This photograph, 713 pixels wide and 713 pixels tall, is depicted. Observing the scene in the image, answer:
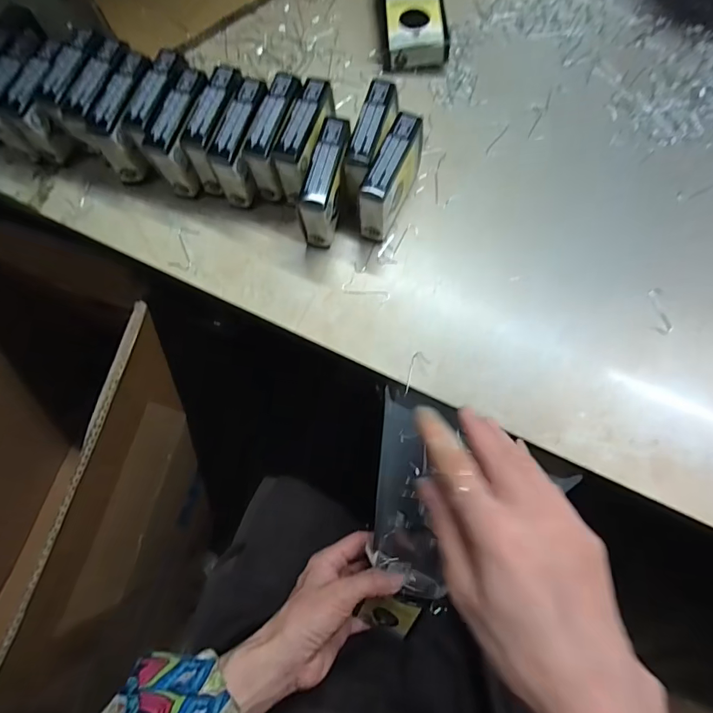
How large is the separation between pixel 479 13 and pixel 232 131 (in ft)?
0.90

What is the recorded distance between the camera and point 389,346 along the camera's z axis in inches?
12.36

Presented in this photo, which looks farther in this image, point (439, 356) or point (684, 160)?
point (684, 160)

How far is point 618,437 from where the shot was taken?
0.29 m

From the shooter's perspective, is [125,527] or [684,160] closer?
[684,160]

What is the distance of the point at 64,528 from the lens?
13.04 inches

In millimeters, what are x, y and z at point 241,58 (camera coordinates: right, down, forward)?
(-105, -272, 387)

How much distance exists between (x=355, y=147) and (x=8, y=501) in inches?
27.83

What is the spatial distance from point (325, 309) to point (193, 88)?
18.5 centimetres

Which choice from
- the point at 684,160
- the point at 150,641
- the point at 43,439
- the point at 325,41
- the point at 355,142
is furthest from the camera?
the point at 43,439

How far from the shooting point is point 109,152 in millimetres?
320

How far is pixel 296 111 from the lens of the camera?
301mm

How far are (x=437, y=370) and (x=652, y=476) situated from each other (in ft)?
0.52

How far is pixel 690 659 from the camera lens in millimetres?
655

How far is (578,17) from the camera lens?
39.0 cm

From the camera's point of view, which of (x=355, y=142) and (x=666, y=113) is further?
(x=666, y=113)

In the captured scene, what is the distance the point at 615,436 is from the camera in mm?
295

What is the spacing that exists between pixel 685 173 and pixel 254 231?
354 mm

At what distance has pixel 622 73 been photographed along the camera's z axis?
373 millimetres

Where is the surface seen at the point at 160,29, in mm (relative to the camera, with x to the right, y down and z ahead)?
(-174, -291, 377)

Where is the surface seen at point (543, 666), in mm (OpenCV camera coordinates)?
(80, 133, 181)

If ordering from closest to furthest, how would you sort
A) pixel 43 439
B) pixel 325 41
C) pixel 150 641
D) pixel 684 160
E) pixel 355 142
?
pixel 355 142
pixel 684 160
pixel 325 41
pixel 150 641
pixel 43 439

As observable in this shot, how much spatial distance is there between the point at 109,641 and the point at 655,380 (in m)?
0.57
